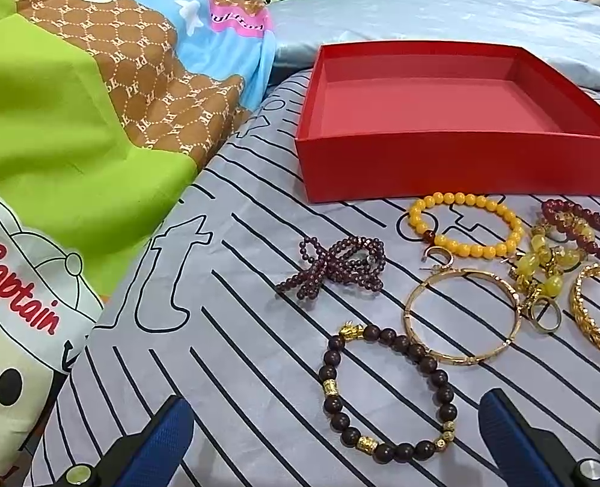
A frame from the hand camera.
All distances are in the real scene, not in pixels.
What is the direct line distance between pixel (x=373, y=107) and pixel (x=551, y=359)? 11.1 inches
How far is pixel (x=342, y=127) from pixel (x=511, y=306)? 8.5 inches
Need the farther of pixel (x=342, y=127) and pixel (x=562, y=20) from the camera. Pixel (x=562, y=20)
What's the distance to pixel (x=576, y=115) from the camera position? 9.9 inches
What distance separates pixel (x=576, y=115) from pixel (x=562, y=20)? 24.6 inches
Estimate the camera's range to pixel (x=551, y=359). 5.6 inches
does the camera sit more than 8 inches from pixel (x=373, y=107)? Yes
